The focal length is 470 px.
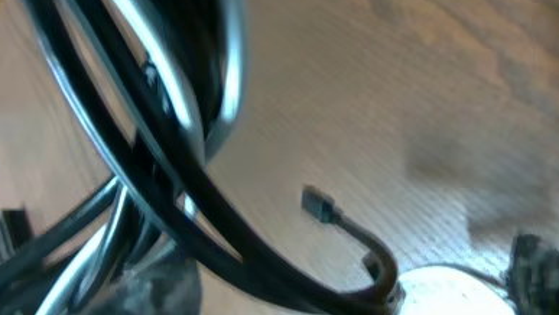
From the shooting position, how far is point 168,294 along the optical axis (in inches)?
3.25

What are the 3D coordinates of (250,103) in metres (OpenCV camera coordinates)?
(-0.018, -0.036, 0.309)

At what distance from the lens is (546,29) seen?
177 mm

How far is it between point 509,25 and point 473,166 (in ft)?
0.209

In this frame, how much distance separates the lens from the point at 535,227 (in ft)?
0.578

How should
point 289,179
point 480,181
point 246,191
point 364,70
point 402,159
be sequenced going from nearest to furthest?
point 480,181 → point 402,159 → point 364,70 → point 289,179 → point 246,191

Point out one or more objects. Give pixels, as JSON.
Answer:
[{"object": "black cable", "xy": [217, 255]}]

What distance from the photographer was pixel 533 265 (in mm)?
79

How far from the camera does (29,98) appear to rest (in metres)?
0.611

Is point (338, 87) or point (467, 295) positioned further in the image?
point (338, 87)

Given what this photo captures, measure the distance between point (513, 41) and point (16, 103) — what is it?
0.632 m

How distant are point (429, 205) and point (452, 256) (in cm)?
2.4

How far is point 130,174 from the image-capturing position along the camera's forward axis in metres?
0.096

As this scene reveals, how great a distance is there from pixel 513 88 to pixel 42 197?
50.9 cm

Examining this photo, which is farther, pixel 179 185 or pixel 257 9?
pixel 257 9

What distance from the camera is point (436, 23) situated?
0.703 feet

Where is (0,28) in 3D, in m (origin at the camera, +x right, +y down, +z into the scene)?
(-0.410, -0.194, 0.740)

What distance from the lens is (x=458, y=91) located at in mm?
204
